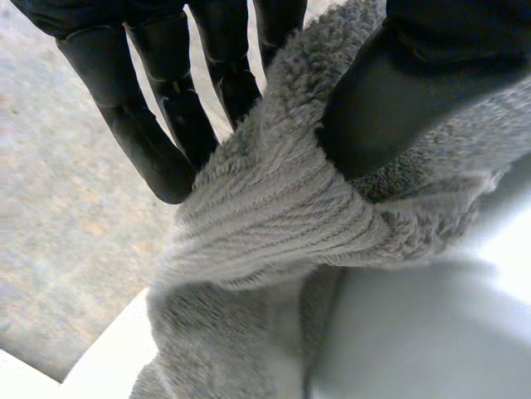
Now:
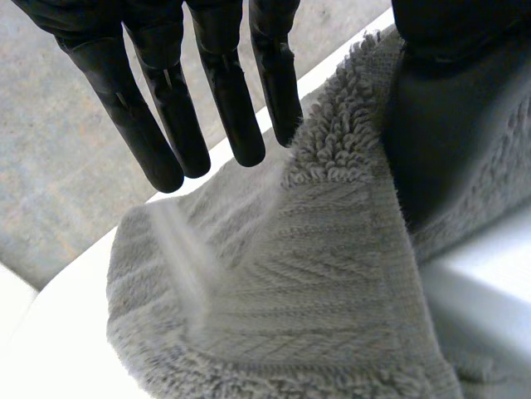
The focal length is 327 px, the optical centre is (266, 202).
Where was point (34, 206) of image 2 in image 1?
[49, 300]
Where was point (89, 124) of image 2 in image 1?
[92, 214]
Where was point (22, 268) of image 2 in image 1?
[43, 363]
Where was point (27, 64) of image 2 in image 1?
[31, 171]
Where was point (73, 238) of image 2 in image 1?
[89, 324]
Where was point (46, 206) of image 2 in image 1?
[60, 298]
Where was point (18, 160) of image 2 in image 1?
[30, 259]
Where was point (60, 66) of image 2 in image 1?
[61, 167]
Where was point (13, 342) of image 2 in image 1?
out of view
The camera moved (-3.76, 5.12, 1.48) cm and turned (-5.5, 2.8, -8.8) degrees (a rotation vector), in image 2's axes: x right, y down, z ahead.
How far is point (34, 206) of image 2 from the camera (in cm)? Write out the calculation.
Same point in image 1: (49, 300)
Lens distortion: small
With the camera's turn undone = (49, 300) rotated by (5.5, -2.8, 8.8) degrees = (19, 234)
Disparity in y = 234 - 206 = 28 px
Pixels from centre = 234 - 202 = 32 px
Depth = (focal length * move down - pixels from centre * move ahead) / disparity = (327 * 5.12 - 32 * 1.48) / 28 = (1674.24 - 47.36) / 28 = 1626.88 / 28 = 58.1 cm
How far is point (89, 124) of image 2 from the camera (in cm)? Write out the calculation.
Same point in image 1: (92, 214)
Lens distortion: small
With the camera's turn undone = (92, 214) rotated by (5.5, -2.8, 8.8) degrees = (73, 154)
Disparity in y = 154 - 124 = 30 px
Pixels from centre = 154 - 202 = -48 px
Depth = (focal length * move down - pixels from centre * move ahead) / disparity = (327 * 5.12 - (-48) * 1.48) / 30 = (1674.24 - (-71.04)) / 30 = 1745.28 / 30 = 58.2 cm
